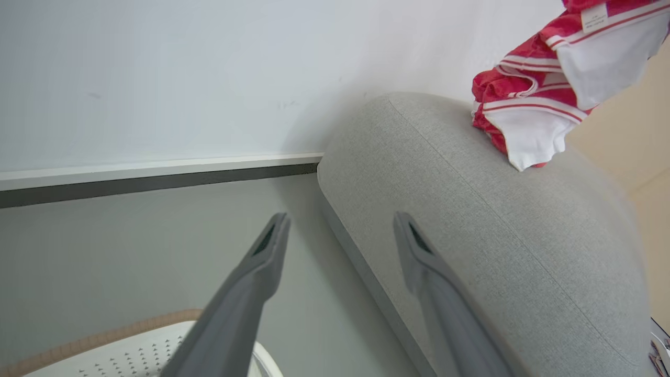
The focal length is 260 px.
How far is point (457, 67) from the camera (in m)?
0.704
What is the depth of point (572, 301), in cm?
28.4
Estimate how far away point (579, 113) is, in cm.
34.6
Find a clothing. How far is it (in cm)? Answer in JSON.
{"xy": [528, 99], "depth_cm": 36.6}
